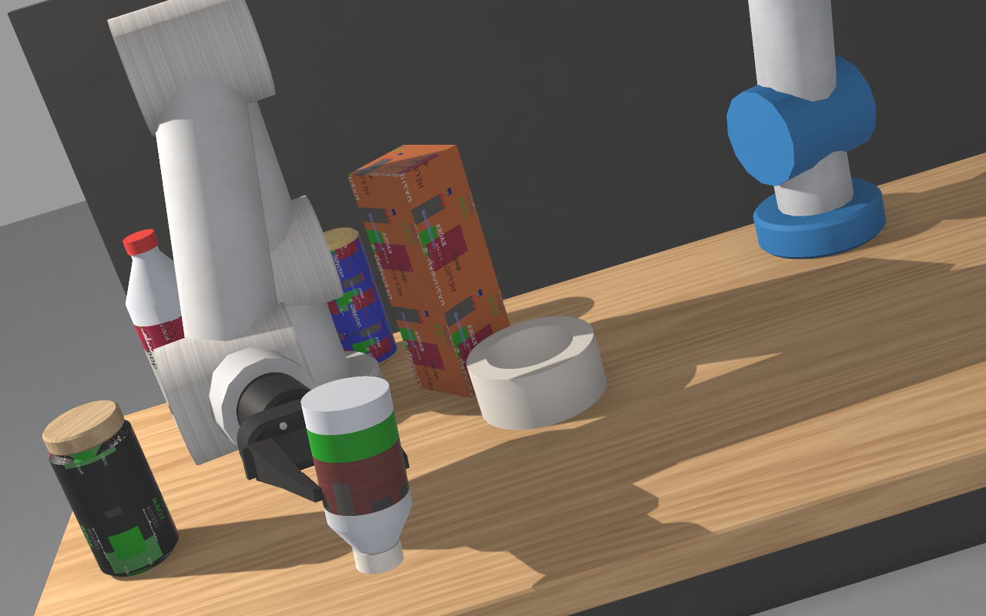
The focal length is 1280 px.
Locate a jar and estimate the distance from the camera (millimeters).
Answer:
(111, 488), 979 millimeters

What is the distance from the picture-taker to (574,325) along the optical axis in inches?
43.22

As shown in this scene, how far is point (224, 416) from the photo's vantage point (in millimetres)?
912

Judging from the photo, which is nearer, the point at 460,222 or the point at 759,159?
the point at 460,222

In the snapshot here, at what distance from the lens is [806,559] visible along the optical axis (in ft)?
6.052

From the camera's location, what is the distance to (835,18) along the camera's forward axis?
1.564 metres

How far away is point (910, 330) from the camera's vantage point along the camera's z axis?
1.029 meters

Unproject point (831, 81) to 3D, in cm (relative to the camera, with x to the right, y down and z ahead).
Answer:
(30.8, -20.7, 116.5)

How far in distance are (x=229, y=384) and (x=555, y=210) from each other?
2.529 ft

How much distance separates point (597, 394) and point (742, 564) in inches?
34.14

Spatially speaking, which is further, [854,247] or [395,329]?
[395,329]

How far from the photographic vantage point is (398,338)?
1305 mm

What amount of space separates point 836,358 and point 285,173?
2.544 ft

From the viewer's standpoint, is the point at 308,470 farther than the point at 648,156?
No

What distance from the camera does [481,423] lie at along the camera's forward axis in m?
1.086

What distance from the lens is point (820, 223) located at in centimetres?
118.8

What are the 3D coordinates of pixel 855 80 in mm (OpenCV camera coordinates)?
(334, -210, 1181)

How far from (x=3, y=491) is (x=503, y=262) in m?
1.859
